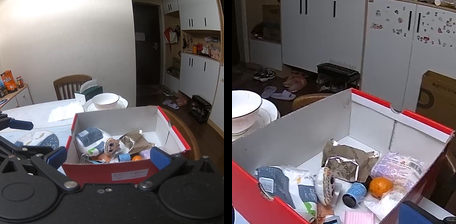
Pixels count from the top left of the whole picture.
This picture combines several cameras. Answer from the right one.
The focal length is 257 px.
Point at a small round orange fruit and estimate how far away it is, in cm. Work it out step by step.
Position in the image: (381, 187)
Endpoints: (370, 193), (389, 179)
Span in pixels = √((389 - 370)² + (193 - 179)²) = 24 px
Real span ≈ 3.6 cm
Depth = focal length · real span / span in pixels = 257 · 3.6 / 24 = 38.6 cm
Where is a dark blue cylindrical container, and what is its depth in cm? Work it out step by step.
Position in the image: (354, 194)
Endpoints: (346, 205), (363, 183)
Span in pixels = √((363 - 346)² + (205 - 183)²) = 28 px
Real span ≈ 4.3 cm
Depth = focal length · real span / span in pixels = 257 · 4.3 / 28 = 39.5 cm
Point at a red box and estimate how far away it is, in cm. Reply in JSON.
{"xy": [285, 222], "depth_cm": 25.2}
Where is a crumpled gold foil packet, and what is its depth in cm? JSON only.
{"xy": [347, 162], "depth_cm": 40.4}
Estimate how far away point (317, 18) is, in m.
2.164
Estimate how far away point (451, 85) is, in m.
1.534
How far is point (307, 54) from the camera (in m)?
2.433
